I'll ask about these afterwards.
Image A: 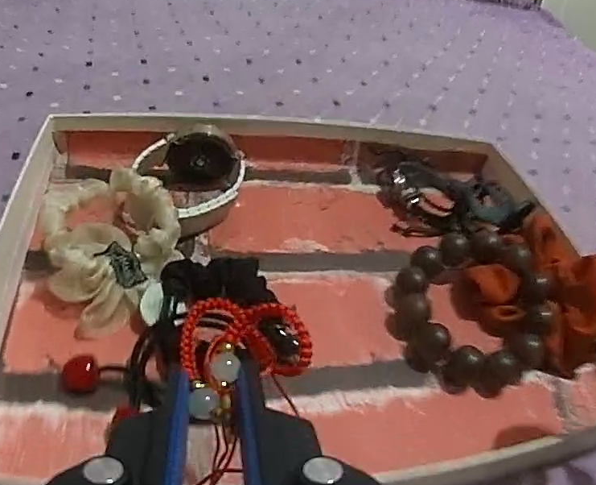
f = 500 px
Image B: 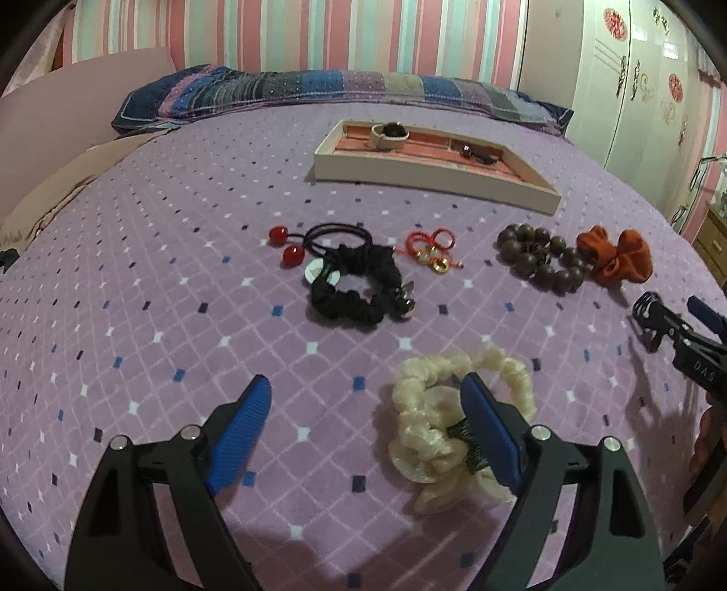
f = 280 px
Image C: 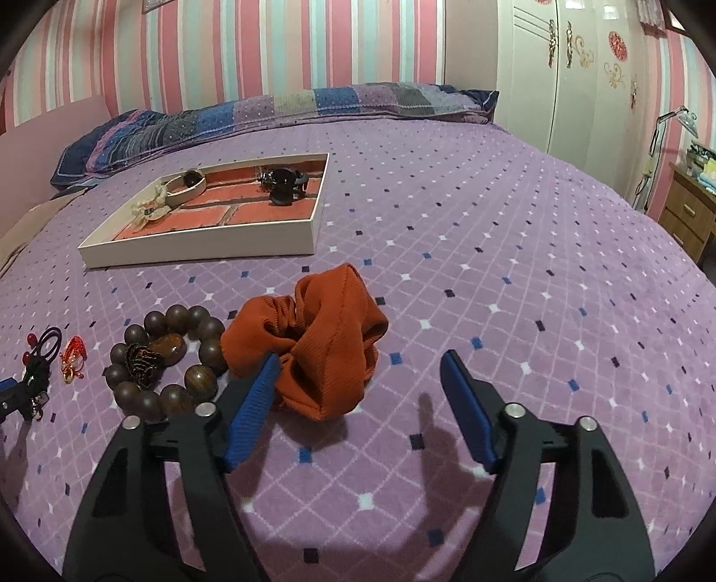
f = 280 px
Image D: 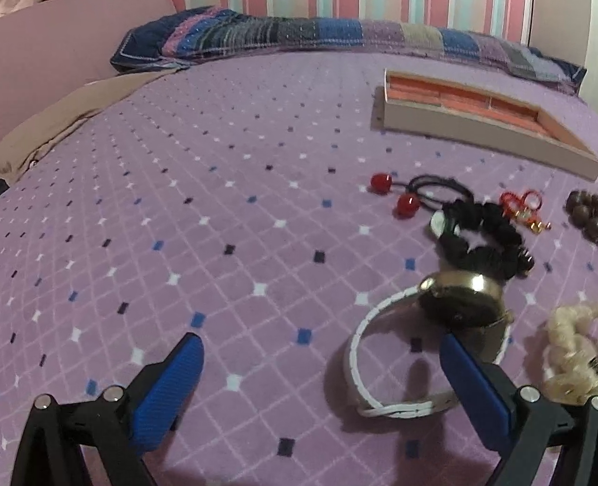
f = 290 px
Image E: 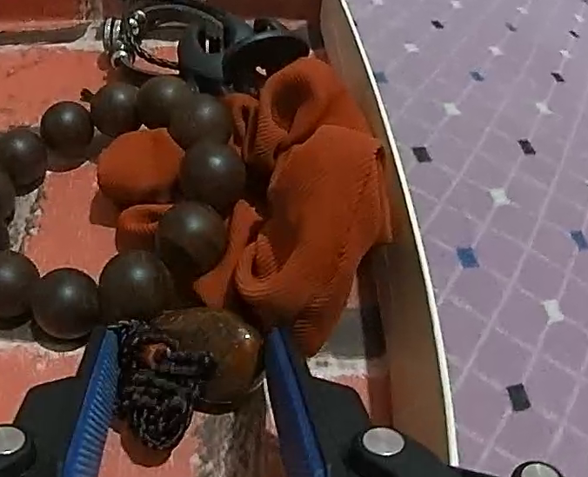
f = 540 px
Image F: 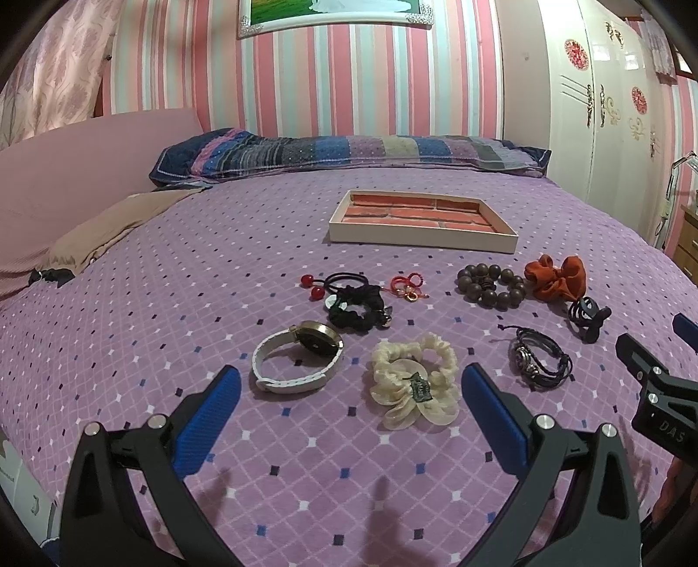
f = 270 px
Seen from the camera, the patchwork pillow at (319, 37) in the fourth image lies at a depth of 35.3 inches.
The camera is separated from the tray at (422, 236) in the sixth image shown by 16.6 inches.
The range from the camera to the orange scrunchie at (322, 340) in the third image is 3.6 inches.
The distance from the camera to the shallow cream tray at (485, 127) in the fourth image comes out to 10.4 inches.
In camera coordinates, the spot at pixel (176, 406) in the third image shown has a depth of 4.4 inches.
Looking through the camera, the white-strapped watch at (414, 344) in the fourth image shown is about 4.8 inches away.
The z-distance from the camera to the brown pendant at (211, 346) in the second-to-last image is 5.0 inches.
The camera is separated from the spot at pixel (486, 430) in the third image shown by 2.6 inches.
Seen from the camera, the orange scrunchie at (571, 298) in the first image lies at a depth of 9.6 inches.
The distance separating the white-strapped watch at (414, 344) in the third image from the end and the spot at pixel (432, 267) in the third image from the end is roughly 2.1 inches.
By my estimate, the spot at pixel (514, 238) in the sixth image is 15.5 inches from the camera.
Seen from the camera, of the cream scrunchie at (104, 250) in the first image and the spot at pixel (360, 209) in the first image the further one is the spot at pixel (360, 209) in the first image.
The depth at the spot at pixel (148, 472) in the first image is 2.9 inches.
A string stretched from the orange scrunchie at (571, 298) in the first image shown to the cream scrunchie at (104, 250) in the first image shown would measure 9.7 inches.
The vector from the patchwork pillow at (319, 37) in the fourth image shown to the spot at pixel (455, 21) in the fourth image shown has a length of 40.4 inches.
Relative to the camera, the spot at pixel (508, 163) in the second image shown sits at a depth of 17.5 inches.
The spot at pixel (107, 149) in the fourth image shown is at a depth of 13.6 inches.
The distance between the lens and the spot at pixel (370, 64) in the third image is 49.4 inches.
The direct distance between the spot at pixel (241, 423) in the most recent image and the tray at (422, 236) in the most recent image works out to 14.5 inches.
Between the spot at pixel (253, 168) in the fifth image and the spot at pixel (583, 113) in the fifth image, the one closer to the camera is the spot at pixel (253, 168) in the fifth image.
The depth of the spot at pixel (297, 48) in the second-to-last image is 6.8 inches.
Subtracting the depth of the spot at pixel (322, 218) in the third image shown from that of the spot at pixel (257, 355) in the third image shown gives -7.1 inches.
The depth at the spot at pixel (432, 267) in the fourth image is 6.1 inches.
